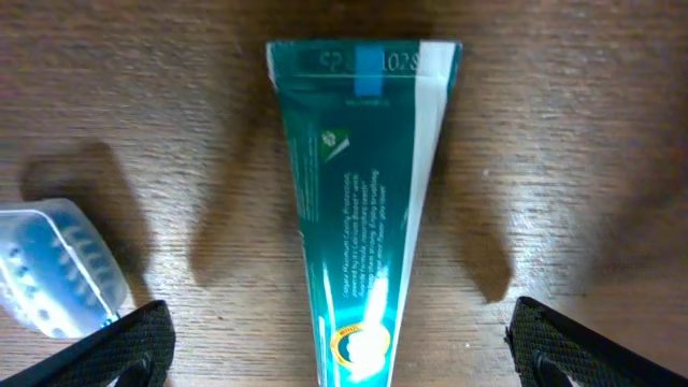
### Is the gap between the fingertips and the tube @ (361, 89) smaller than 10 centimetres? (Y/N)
Y

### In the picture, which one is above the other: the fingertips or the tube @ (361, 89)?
the tube @ (361, 89)

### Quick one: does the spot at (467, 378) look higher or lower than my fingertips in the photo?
lower

